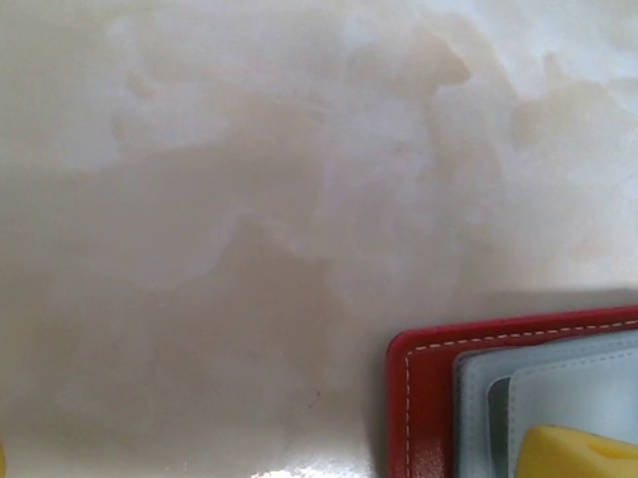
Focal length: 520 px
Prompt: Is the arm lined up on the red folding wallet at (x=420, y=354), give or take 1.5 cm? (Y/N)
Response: N.

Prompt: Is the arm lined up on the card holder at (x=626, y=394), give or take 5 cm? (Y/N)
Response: N.

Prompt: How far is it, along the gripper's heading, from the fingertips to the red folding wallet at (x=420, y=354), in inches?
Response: About 0.5 in.

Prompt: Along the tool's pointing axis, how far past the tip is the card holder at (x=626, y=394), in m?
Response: About 0.012 m.

